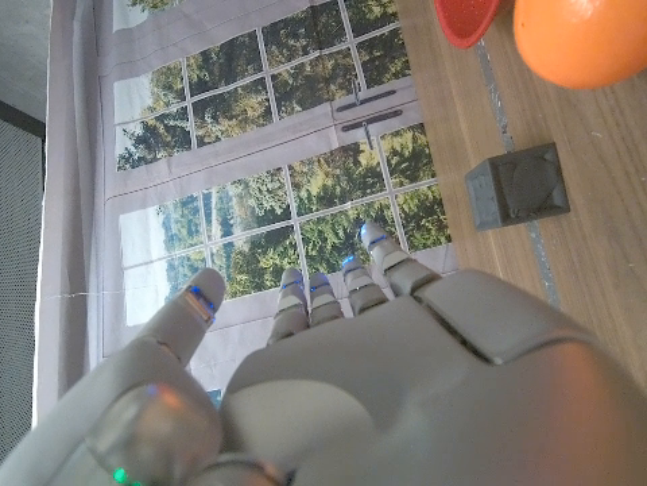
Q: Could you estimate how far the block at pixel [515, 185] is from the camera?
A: roughly 25.7 cm
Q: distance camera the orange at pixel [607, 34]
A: roughly 12.9 cm
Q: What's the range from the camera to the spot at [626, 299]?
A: roughly 21.1 cm
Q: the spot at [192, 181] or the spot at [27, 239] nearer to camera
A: the spot at [192, 181]
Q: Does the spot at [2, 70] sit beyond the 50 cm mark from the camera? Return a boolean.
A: true
